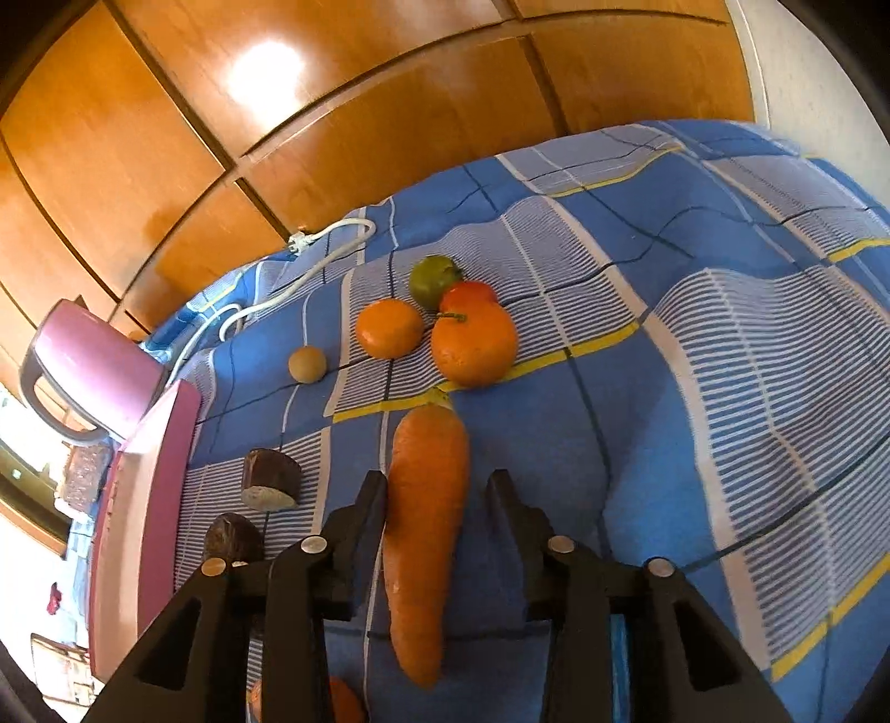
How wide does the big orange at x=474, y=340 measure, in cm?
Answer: 3.7 cm.
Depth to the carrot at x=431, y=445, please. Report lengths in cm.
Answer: 11.8 cm.
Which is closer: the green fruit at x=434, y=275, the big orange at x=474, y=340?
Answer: The big orange.
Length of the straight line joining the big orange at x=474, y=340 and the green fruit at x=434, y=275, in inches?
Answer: 2.7 in.
